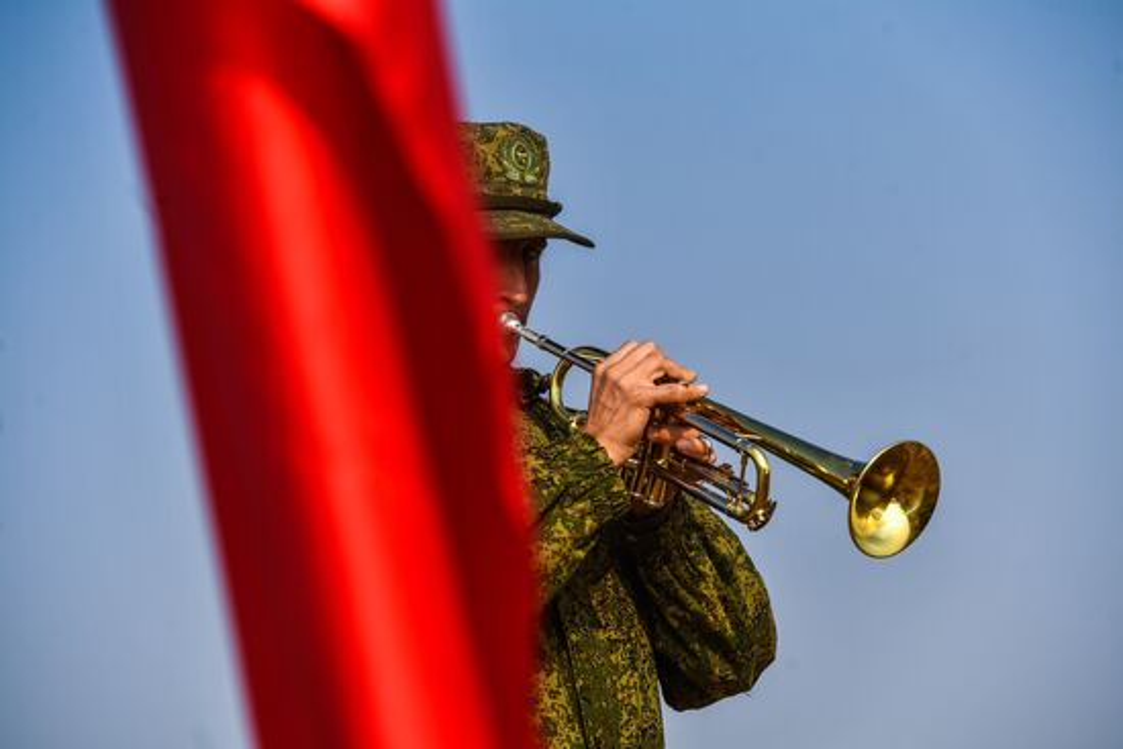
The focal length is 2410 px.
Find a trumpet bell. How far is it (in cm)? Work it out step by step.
Location: (893, 498)
Opposite edges: (866, 554), (919, 443)
Apparent size = sqrt((919 - 866)^2 + (554 - 443)^2) = 123 px
True size: about 12.5 cm
Depth = focal length * true size / apparent size = 2410 * 12.5 / 123 = 244.9 cm
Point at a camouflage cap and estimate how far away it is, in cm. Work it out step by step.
Location: (515, 180)
Opposite edges: (482, 123), (546, 237)
Apparent size = sqrt((546 - 482)^2 + (237 - 123)^2) = 131 px
True size: about 13.2 cm
Depth = focal length * true size / apparent size = 2410 * 13.2 / 131 = 242.8 cm
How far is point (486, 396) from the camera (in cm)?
122.7
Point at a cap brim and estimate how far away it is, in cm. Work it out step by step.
Location: (529, 227)
Opposite edges: (489, 219), (591, 239)
Apparent size = sqrt((591 - 489)^2 + (239 - 219)^2) = 104 px
True size: about 10.2 cm
Depth = focal length * true size / apparent size = 2410 * 10.2 / 104 = 236.4 cm
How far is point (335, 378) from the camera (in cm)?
121.5
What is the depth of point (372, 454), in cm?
121.6
